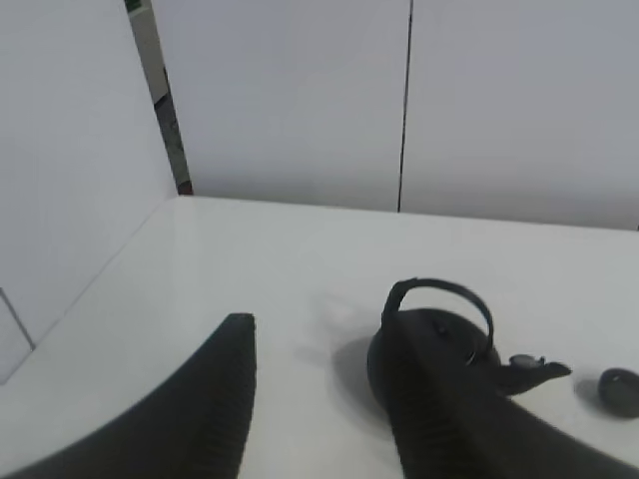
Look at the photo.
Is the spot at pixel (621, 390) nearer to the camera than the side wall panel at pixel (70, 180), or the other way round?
The spot at pixel (621, 390).
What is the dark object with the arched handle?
It looks like a teapot.
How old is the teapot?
Can't tell from the photo.
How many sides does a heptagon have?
Seven sides.
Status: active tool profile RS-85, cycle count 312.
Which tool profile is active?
The active tool profile is RS-85.
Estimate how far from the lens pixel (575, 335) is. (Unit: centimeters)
58.9 cm.
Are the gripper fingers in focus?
No, the gripper fingers look dark and blurry.
